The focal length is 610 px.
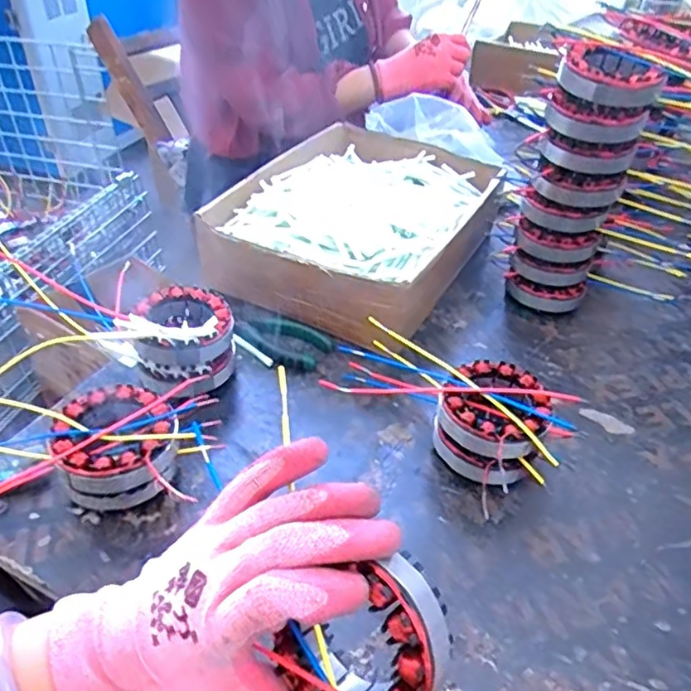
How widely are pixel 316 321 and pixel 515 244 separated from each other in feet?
0.747

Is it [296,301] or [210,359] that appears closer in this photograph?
[210,359]

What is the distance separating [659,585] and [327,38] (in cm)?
87.4

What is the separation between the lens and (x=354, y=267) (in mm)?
576

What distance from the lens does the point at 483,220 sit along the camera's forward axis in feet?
2.220

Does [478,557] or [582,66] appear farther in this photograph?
[582,66]

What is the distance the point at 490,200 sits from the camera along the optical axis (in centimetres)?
66.9

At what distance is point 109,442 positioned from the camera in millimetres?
426

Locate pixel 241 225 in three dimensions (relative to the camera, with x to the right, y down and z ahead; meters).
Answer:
(-0.113, -0.130, 0.660)

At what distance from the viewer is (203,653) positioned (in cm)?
26.1

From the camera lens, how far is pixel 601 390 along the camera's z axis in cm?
57.7

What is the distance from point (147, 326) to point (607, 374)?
0.433 metres

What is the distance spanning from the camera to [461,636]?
393mm

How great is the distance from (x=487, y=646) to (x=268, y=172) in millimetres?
515

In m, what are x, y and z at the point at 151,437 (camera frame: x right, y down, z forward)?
(-0.136, 0.065, 0.426)

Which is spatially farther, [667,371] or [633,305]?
[633,305]

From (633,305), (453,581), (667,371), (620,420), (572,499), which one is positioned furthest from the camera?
(633,305)

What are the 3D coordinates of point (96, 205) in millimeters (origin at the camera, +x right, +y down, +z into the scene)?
(-509, -287, 1246)

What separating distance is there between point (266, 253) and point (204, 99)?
578 millimetres

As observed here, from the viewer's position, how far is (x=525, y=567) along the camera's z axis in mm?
433

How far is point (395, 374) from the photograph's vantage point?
56.7cm

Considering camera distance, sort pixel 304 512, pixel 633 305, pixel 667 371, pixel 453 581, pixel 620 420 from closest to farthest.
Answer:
pixel 304 512 → pixel 453 581 → pixel 620 420 → pixel 667 371 → pixel 633 305

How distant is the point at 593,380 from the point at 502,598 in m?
0.259
